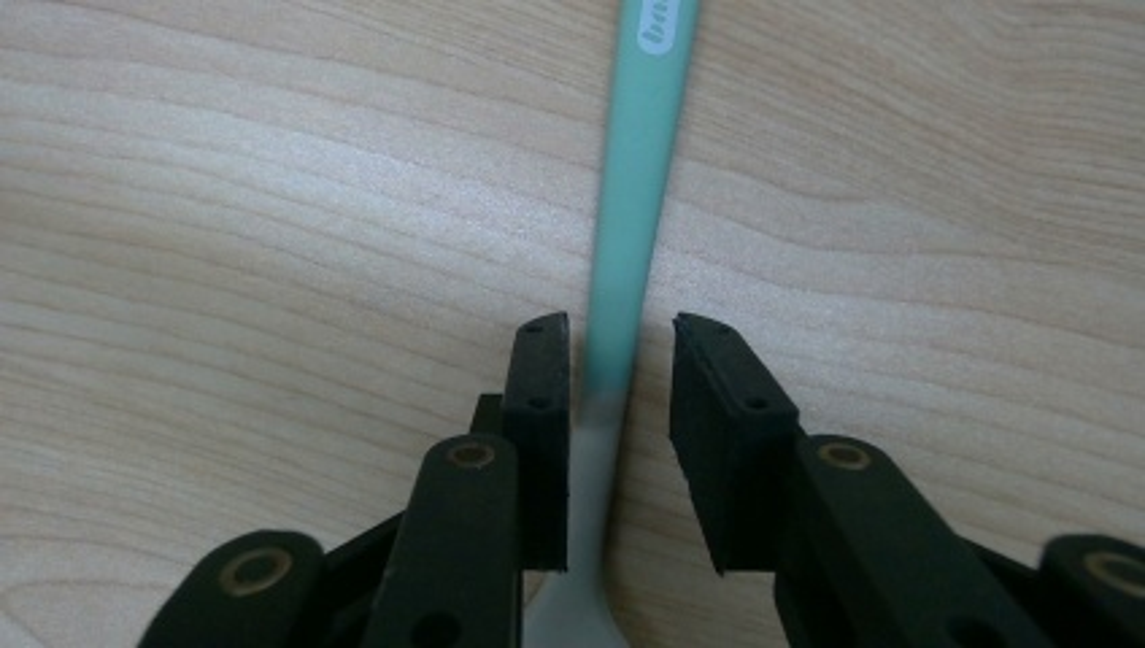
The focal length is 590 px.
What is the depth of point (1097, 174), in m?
0.118
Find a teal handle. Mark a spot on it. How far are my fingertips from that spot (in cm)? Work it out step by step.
Where the fingertips would meet: pixel (617, 357), depth ≈ 11.2 cm
Teal handle: pixel (641, 133), depth ≈ 11.1 cm
Forward = object depth − fingertip depth = 11.1 − 11.2 = -0.1 cm
Right of the fingertips ≈ 0.4 cm
Down from the fingertips ≈ -4.2 cm
Straight-line distance = √(forward² + right² + down²) = √((-0.1)² + 0.4² + (-4.2)²) = 4.2 cm
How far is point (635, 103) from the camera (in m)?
0.110
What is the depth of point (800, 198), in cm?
11.8
